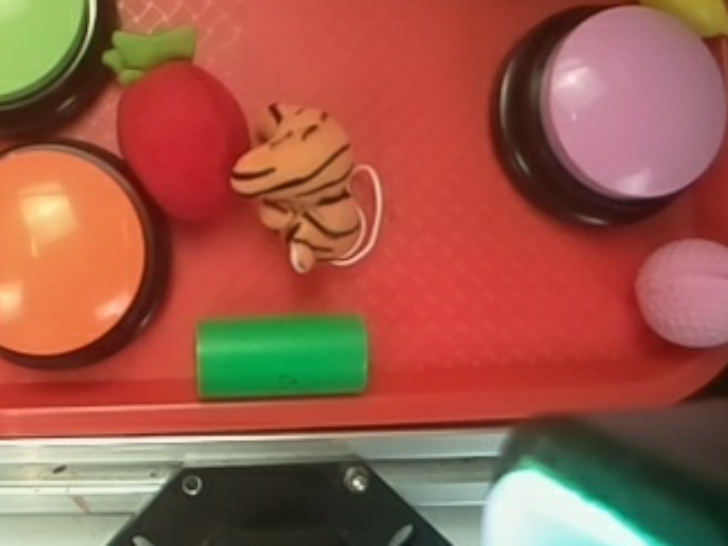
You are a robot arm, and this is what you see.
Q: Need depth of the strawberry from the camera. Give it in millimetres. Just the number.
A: 256
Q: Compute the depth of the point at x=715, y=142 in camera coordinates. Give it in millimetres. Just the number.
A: 299
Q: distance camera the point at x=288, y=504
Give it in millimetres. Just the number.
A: 281
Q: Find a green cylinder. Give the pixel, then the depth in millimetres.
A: x=284, y=358, 278 millimeters
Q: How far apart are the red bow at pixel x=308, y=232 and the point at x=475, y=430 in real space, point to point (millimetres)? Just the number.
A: red bow not found
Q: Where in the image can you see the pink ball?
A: x=697, y=295
